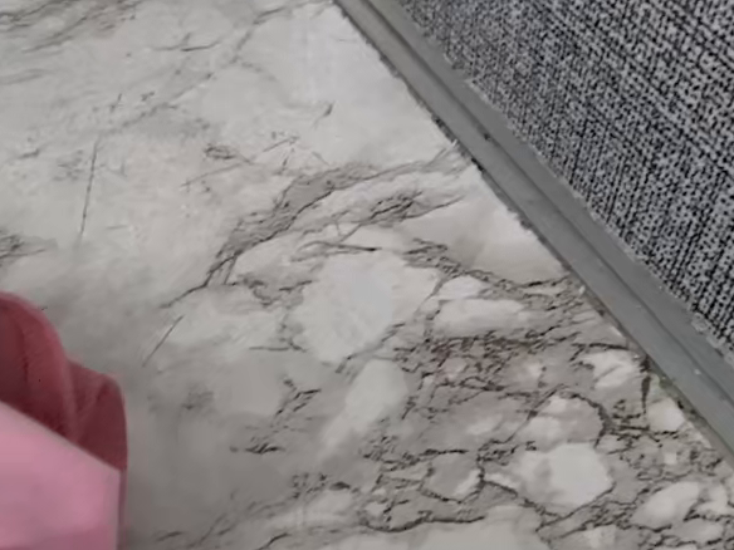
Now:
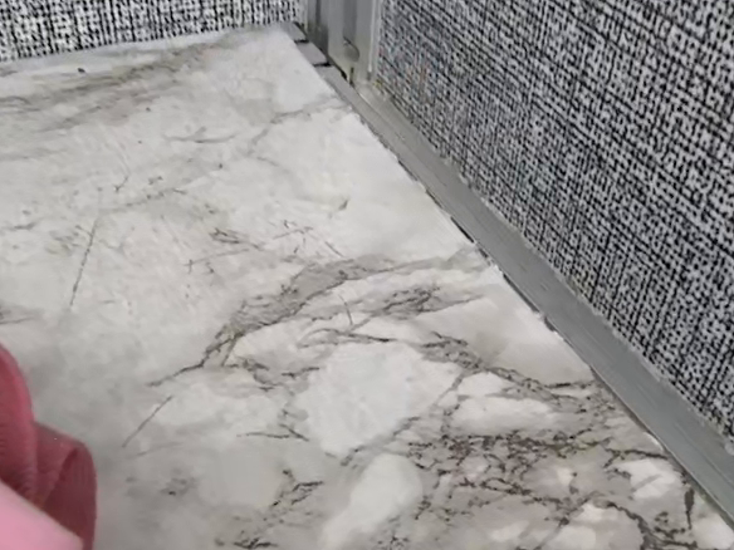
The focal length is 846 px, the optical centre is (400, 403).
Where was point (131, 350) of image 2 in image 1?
[141, 274]
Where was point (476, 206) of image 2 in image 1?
[461, 89]
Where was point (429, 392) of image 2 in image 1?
[412, 298]
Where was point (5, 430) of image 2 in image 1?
[45, 377]
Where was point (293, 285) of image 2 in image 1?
[284, 199]
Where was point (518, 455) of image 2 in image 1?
[493, 354]
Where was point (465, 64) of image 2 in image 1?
out of view
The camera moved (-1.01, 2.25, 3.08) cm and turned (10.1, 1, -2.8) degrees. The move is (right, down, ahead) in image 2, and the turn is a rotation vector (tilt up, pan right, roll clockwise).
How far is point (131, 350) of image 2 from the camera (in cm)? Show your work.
In image 1: (141, 274)
Lens distortion: small, but non-square pixels can throw off triangulation
Depth ≈ 28.2 cm
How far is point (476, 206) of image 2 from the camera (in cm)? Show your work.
In image 1: (461, 89)
Lens distortion: small, but non-square pixels can throw off triangulation
Depth ≈ 44.6 cm
